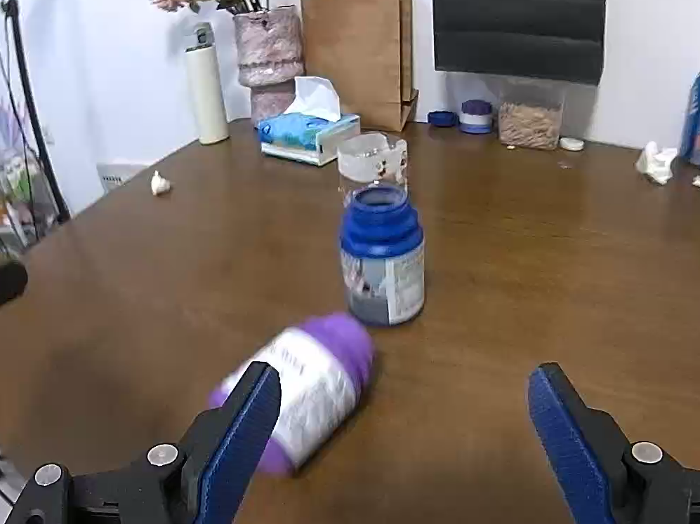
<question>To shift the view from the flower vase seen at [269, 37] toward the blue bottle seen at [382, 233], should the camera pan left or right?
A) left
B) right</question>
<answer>B</answer>
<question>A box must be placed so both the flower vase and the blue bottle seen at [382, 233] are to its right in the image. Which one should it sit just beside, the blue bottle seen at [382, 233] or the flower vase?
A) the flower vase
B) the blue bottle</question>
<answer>A</answer>
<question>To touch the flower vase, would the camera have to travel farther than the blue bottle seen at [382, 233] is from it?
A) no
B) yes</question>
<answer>B</answer>
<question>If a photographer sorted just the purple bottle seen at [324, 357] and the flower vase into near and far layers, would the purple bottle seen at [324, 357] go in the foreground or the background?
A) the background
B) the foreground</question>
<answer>B</answer>
